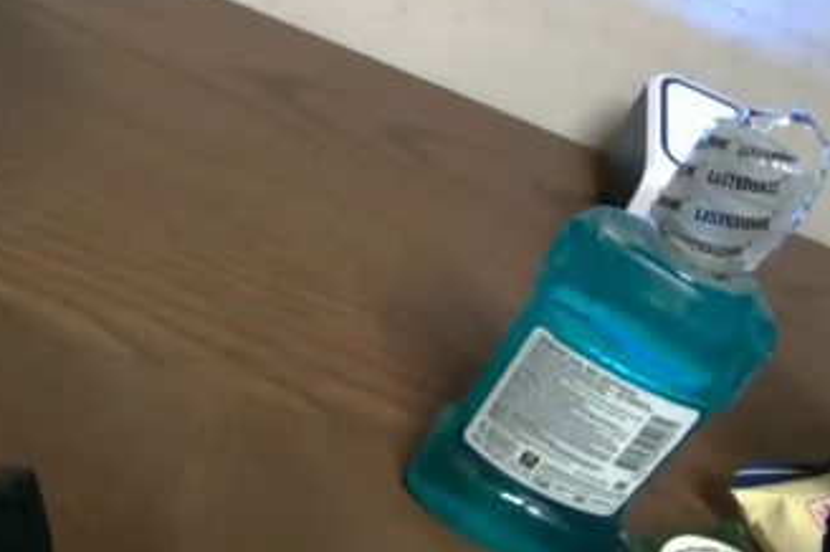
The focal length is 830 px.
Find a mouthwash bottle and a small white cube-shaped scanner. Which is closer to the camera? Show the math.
Mouthwash bottle: at (638, 345), depth ≈ 24.3 cm
Small white cube-shaped scanner: at (676, 107), depth ≈ 54.5 cm
Compare the depths: 24.3 < 54.5
Closer: mouthwash bottle
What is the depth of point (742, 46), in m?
0.606
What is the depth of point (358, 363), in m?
0.352
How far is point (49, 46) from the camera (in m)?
0.446
